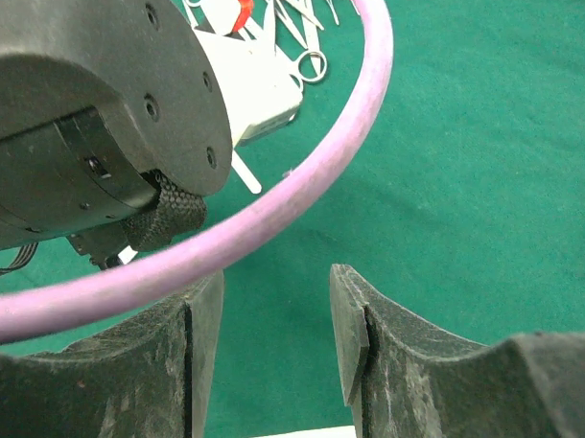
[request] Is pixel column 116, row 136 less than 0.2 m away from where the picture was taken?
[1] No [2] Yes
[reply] [2]
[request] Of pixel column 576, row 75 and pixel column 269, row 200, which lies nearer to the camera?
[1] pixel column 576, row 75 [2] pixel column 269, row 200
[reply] [2]
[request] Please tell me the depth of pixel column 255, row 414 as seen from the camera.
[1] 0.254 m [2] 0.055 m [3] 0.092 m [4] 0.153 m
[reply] [1]
